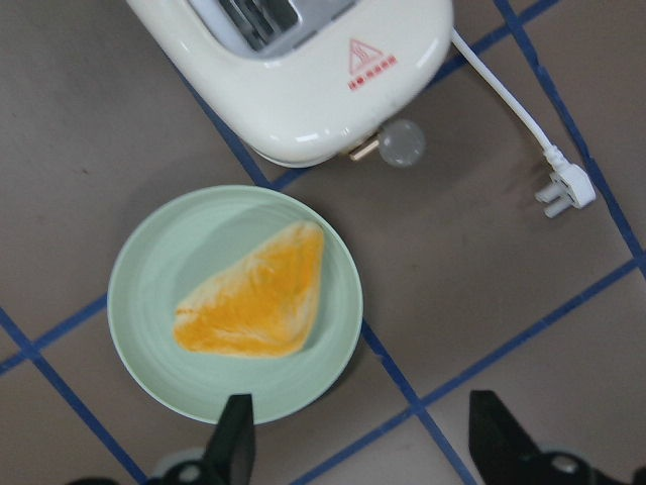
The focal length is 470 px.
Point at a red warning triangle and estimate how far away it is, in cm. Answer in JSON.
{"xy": [361, 53], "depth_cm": 21.6}
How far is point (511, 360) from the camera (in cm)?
41.9
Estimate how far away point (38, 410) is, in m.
0.393
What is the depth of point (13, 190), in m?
0.363
